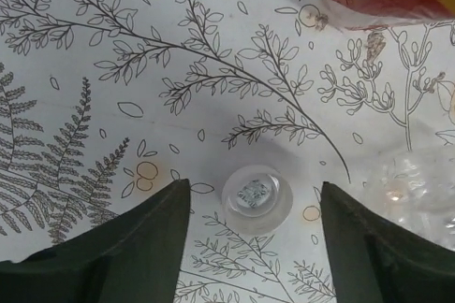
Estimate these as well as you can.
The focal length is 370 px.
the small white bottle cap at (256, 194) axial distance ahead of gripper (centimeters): 1
